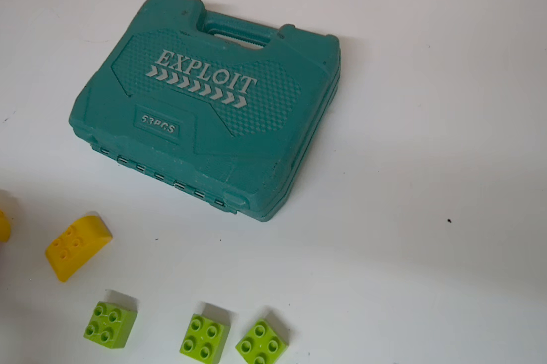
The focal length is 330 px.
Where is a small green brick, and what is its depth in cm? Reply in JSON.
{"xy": [112, 320], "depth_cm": 30.7}
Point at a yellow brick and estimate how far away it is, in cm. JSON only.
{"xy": [83, 240], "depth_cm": 33.7}
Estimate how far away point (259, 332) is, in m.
0.288
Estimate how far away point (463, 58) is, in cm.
37.5
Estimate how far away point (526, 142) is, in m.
0.332
